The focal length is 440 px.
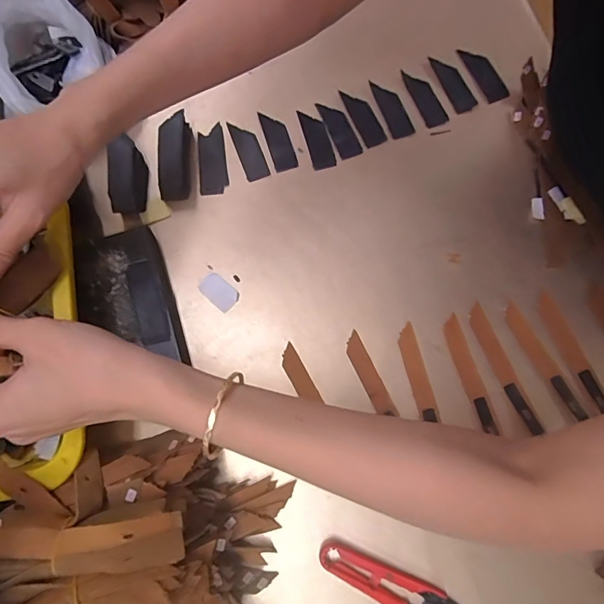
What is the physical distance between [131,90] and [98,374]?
186mm

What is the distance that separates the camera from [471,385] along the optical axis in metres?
0.369

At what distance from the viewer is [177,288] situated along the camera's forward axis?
0.395 metres

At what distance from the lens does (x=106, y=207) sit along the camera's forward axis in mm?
398

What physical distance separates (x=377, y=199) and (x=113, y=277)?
246mm

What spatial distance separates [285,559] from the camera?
34.3 centimetres

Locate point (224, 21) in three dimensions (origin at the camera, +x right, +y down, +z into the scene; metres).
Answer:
(-0.054, -0.196, 0.306)

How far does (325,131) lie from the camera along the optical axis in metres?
0.435

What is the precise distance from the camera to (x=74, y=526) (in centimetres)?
26.5

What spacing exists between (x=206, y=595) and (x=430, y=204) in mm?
350

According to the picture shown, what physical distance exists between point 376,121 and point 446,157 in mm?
76

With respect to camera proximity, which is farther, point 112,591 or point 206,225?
point 206,225

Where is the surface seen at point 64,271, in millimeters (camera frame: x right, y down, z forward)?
(-171, -22, 315)

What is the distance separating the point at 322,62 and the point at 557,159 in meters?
0.255

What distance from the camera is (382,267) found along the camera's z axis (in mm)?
390

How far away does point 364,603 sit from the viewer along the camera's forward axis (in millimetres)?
334

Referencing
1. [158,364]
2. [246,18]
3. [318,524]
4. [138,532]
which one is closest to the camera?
[158,364]

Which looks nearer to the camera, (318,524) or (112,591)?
(112,591)

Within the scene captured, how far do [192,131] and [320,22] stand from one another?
161mm

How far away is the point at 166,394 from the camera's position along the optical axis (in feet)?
0.751

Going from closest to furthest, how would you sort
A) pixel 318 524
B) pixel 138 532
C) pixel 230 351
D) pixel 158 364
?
pixel 158 364 → pixel 138 532 → pixel 318 524 → pixel 230 351

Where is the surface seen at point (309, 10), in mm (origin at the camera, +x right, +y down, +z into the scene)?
(6, -217, 326)

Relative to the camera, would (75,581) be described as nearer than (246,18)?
Yes
